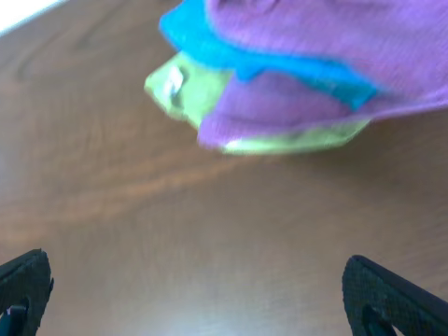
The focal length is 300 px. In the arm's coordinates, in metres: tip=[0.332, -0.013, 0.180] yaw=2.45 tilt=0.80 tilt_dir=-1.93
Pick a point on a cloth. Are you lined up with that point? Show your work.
Cloth: at (346, 38)
Going straight down, the gripper lands at: (263, 270)
Error right in the image ≈ 0.085 m
Error up in the image ≈ 0.184 m
Image right, in the arm's axes = (cos(yaw), sin(yaw)) = (cos(2.45), sin(2.45)) = (-0.770, 0.638)
Image up, in the arm's axes = (-sin(yaw), cos(yaw)) = (-0.638, -0.770)
Move = error right × image right + error up × image up = 0.085 × (-0.770, 0.638) + 0.184 × (-0.638, -0.770) = (-0.183, -0.087) m
Goal = tip + move = (0.332, -0.013) + (-0.183, -0.087) = (0.149, -0.100) m
Length of the move = √((-0.183)² + (-0.087)²) = 0.203 m
Lined up (within 0.02 m)? 0.203 ≥ 0.02, so no
